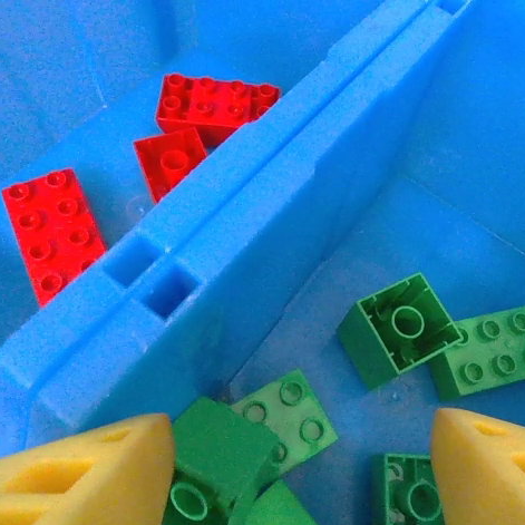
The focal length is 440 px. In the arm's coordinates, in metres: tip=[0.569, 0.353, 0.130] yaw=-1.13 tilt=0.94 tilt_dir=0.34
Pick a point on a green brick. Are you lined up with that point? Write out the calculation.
Green brick: at (288, 406)
Going straight down, the gripper lands at: (278, 458)
Error right in the picture: about 0.004 m
Error up in the picture: about 0.020 m
Picture right, in the arm's axes = (cos(yaw), sin(yaw)) = (cos(-1.13), sin(-1.13)) = (0.427, -0.904)
Picture up, in the arm's axes = (-sin(yaw), cos(yaw)) = (0.904, 0.427)
Move = error right * picture right + error up * picture up = 0.004 * (0.427, -0.904) + 0.020 * (0.904, 0.427) = (0.020, 0.005) m
Target = tip + move = (0.569, 0.353) + (0.020, 0.005) = (0.589, 0.358) m
Distance to move = sqrt(0.020^2 + 0.005^2) = 0.021 m
Lined up (within 0.02 m)? 0.021 >= 0.02, so no
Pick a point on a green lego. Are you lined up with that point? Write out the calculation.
Green lego: at (517, 344)
Going straight down, the gripper lands at: (278, 458)
Error right in the picture: about 0.108 m
Error up in the picture: about 0.048 m
Picture right, in the arm's axes = (cos(yaw), sin(yaw)) = (cos(-1.13), sin(-1.13)) = (0.427, -0.904)
Picture up, in the arm's axes = (-sin(yaw), cos(yaw)) = (0.904, 0.427)
Move = error right * picture right + error up * picture up = 0.108 * (0.427, -0.904) + 0.048 * (0.904, 0.427) = (0.090, -0.077) m
Target = tip + move = (0.569, 0.353) + (0.090, -0.077) = (0.659, 0.276) m
Distance to move = sqrt(0.090^2 + (-0.077)^2) = 0.118 m
Lined up (within 0.02 m)? 0.118 >= 0.02, so no
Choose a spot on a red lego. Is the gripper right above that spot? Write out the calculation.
Red lego: at (59, 240)
Going straight down, the gripper lands at: (278, 458)
Error right in the picture: about -0.095 m
Error up in the picture: about 0.087 m
Picture right, in the arm's axes = (cos(yaw), sin(yaw)) = (cos(-1.13), sin(-1.13)) = (0.427, -0.904)
Picture up, in the arm's axes = (-sin(yaw), cos(yaw)) = (0.904, 0.427)
Move = error right * picture right + error up * picture up = -0.095 * (0.427, -0.904) + 0.087 * (0.904, 0.427) = (0.038, 0.123) m
Target = tip + move = (0.569, 0.353) + (0.038, 0.123) = (0.607, 0.476) m
Distance to move = sqrt(0.038^2 + 0.123^2) = 0.129 m
Lined up (within 0.02 m)? 0.129 >= 0.02, so no
